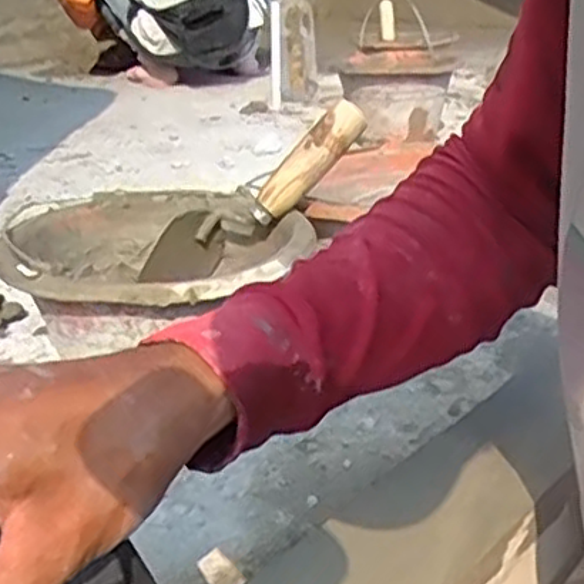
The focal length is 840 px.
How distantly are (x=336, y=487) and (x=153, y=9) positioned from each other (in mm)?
1913

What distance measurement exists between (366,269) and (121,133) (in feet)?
5.14

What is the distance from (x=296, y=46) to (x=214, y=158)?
0.57m

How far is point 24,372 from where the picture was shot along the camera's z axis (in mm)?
297

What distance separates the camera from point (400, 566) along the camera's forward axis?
15.26 inches

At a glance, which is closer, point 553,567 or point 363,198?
point 553,567

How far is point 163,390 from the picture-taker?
0.30m

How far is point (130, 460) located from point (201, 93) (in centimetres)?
208.5

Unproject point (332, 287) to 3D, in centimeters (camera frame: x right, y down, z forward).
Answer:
(1.8, -0.2, 36.5)

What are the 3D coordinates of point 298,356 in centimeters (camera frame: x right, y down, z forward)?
(0.3, 2.6, 34.1)

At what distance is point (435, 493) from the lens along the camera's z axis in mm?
440

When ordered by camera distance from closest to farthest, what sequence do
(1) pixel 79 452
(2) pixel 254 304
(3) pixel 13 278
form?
(1) pixel 79 452 → (2) pixel 254 304 → (3) pixel 13 278

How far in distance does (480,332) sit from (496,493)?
84 mm

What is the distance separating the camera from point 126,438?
11.50 inches

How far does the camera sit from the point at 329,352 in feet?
1.17

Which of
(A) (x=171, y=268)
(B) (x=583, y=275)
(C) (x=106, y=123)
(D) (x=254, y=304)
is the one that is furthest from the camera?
(C) (x=106, y=123)

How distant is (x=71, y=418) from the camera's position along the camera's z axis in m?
0.29

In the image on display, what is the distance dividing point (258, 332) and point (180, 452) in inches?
2.24

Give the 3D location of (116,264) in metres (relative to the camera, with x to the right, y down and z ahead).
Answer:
(-0.165, -0.026, 0.787)

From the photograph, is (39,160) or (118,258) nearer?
(118,258)

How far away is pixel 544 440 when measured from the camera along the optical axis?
469 millimetres

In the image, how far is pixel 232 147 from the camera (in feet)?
5.61
